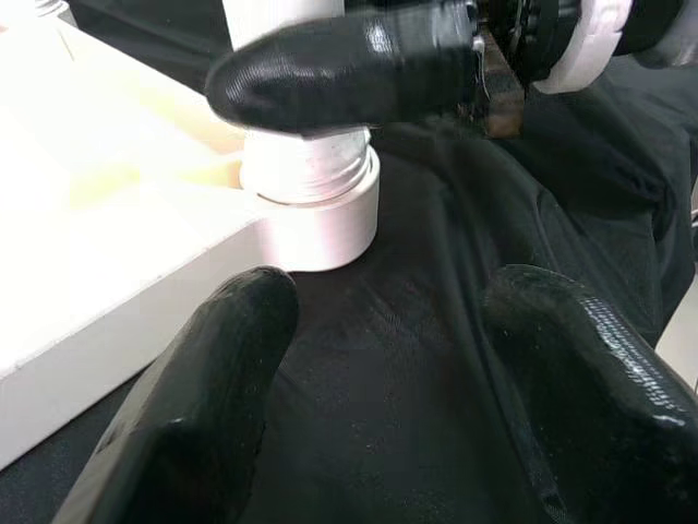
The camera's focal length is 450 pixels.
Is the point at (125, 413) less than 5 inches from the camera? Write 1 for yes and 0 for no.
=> 1
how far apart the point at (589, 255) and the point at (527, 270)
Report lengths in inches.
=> 5.7 inches
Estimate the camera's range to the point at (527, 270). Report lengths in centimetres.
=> 9.0 centimetres
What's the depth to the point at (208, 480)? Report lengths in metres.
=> 0.060 metres
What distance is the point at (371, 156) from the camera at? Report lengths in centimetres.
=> 18.1 centimetres
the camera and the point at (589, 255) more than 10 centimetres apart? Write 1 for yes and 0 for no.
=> 1
